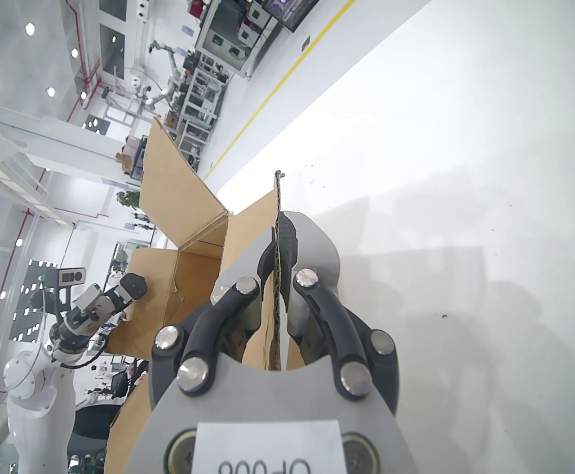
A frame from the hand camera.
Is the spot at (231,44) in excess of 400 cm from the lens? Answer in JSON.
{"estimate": false}
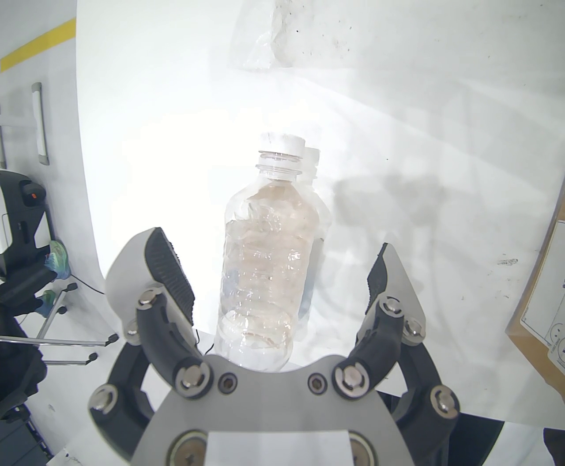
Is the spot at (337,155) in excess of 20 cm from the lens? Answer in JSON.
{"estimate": false}
